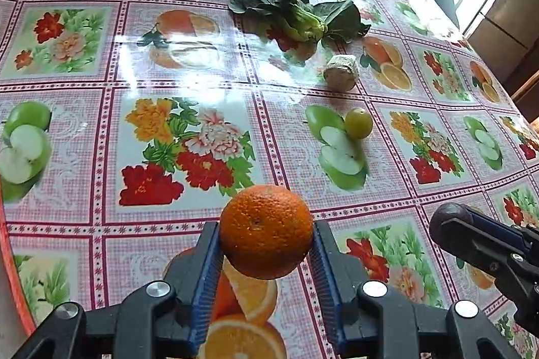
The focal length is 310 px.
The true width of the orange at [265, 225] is 3.3 cm.
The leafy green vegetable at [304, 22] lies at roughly 31.1 cm from the camera.
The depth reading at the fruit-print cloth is 23.3 cm.
